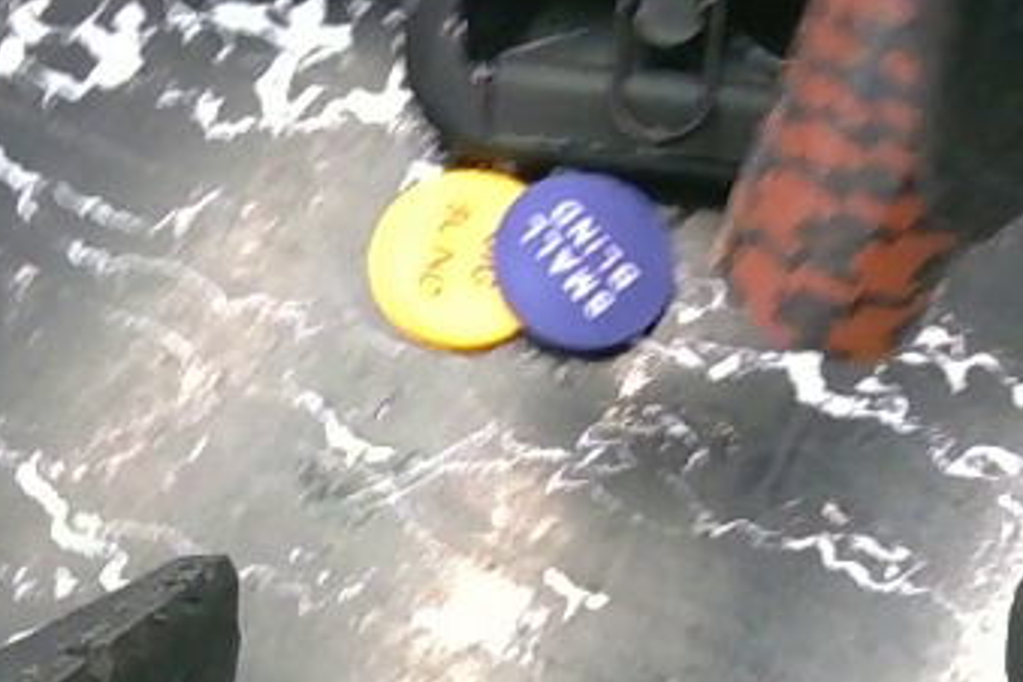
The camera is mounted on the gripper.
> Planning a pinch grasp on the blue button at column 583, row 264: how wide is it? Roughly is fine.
5 cm.
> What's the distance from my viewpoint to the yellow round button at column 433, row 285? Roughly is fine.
34 cm.
